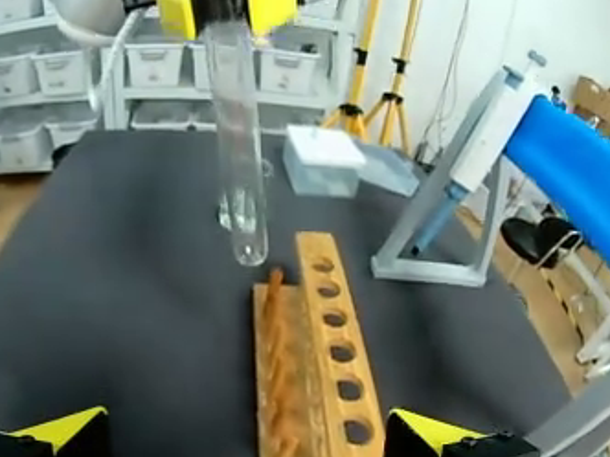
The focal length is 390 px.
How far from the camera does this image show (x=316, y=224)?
0.53m

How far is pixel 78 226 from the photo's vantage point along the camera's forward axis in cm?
44.0

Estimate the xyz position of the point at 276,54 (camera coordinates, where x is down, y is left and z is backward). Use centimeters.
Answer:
(-83.4, 11.1, -171.7)

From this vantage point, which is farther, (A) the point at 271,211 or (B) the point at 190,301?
(A) the point at 271,211

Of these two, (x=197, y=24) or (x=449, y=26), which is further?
(x=449, y=26)

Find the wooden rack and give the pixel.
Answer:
(313,402)

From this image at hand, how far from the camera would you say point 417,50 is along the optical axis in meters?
2.26

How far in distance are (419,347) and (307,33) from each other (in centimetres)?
207.1

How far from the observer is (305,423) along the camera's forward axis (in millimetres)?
276

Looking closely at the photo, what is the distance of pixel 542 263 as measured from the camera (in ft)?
4.70

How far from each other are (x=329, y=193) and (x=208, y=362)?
0.35 meters

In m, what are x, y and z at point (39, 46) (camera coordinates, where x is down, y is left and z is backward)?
(-1.080, 1.401, -1.612)

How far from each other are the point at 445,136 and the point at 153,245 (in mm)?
2604

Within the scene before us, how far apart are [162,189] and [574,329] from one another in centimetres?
212.5

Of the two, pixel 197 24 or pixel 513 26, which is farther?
pixel 513 26

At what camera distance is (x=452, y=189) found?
34.0 cm

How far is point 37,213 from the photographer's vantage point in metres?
0.45

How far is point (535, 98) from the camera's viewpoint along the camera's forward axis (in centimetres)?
28.8
